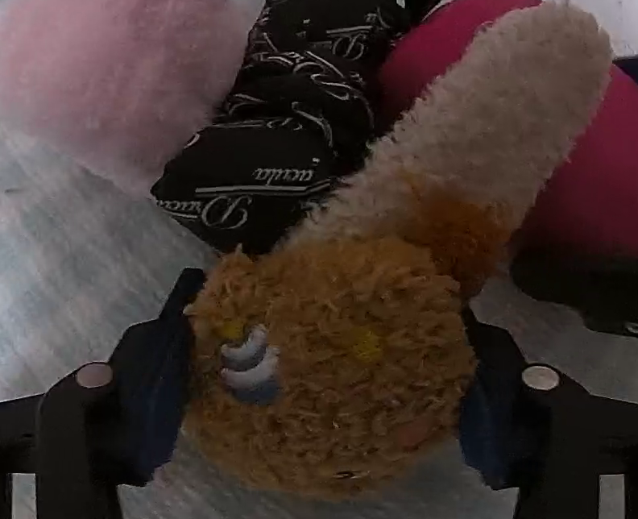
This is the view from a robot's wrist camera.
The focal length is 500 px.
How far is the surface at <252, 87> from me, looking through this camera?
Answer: ~12.5 centimeters
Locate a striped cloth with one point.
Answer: not visible
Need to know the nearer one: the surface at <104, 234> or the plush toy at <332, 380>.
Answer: the plush toy at <332, 380>
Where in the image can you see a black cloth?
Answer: <319, 84>
